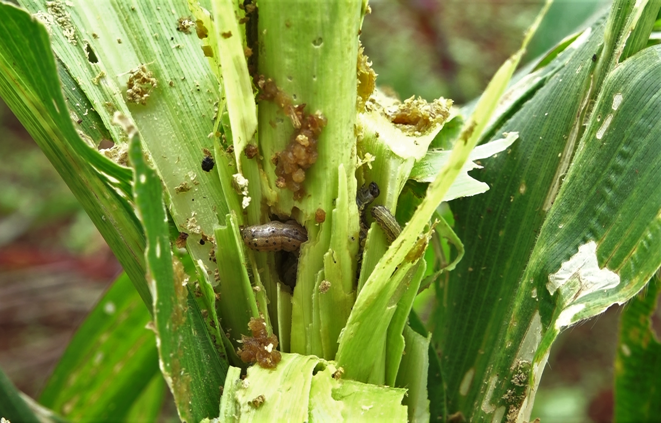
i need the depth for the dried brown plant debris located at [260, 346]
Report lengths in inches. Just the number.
8.3

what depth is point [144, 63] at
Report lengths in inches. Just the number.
9.2

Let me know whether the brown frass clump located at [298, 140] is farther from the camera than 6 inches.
Yes.

